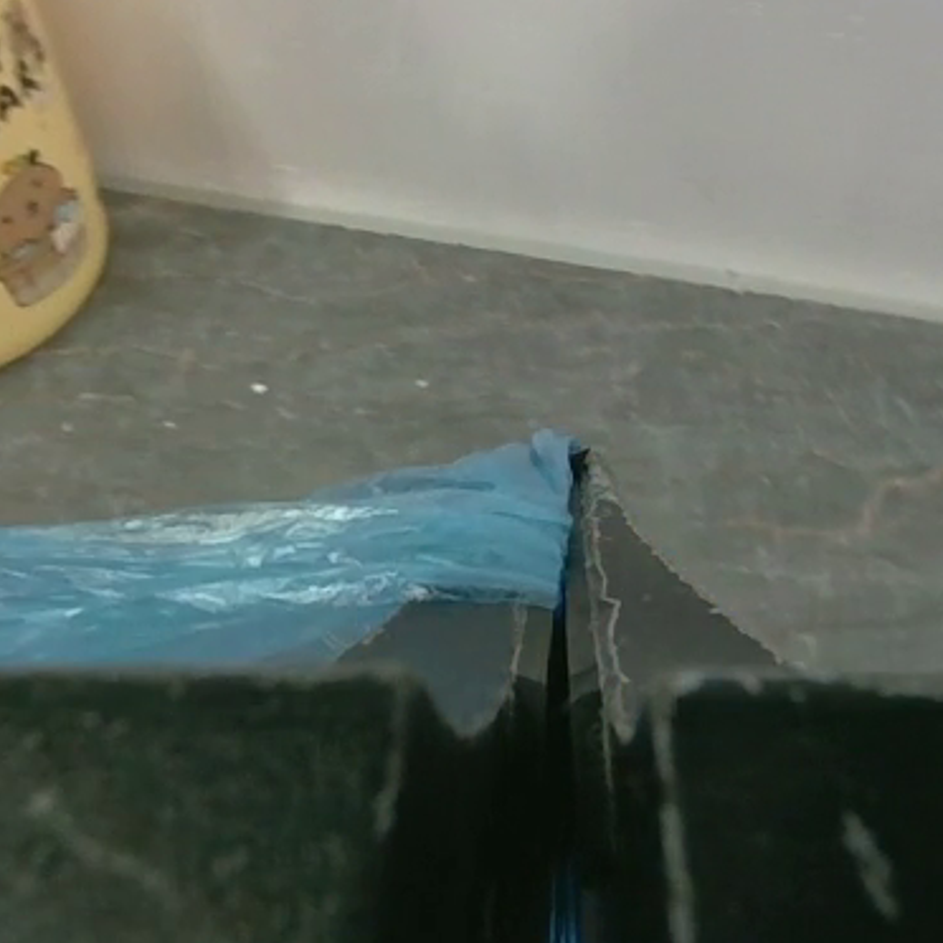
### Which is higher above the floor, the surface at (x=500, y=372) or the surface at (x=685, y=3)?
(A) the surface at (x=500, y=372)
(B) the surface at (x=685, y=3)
(B)

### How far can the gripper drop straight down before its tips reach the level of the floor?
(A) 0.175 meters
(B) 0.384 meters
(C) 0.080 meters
(B)

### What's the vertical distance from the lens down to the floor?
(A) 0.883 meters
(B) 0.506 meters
(B)

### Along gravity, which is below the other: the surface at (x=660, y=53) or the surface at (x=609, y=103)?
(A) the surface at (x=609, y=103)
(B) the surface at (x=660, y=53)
(A)

